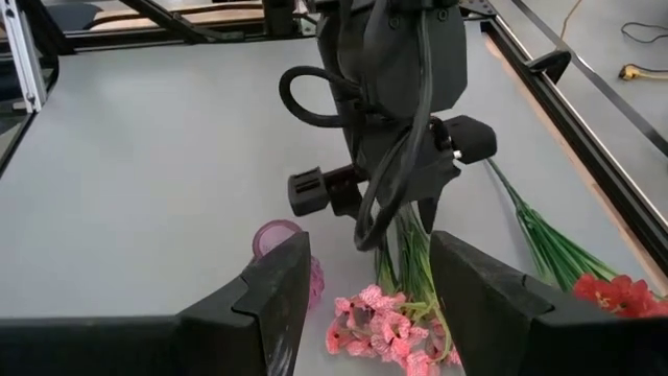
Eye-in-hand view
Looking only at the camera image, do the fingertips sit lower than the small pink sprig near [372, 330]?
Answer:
no
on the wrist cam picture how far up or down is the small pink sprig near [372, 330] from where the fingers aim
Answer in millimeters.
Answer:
down by 156
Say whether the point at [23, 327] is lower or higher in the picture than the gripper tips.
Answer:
lower
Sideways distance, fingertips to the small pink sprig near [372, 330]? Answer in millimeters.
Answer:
right by 17
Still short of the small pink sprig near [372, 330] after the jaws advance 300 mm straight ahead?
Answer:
no
